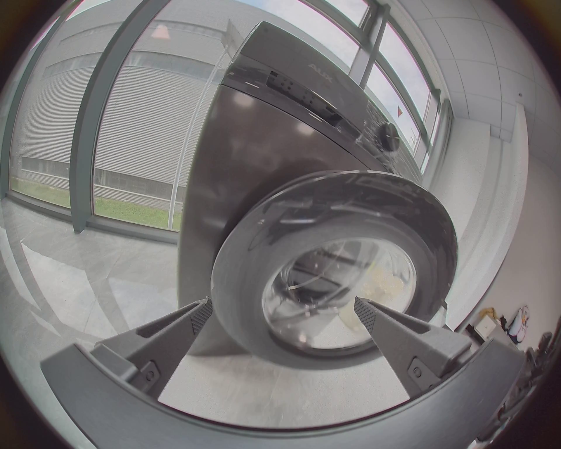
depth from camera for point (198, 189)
About 0.179 meters
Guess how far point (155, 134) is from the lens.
About 0.604 meters
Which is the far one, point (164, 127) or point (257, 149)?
Point (164, 127)
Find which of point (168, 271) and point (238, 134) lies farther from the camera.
Point (168, 271)
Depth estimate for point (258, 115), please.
About 0.160 meters
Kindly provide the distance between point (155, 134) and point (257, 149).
About 0.872 meters
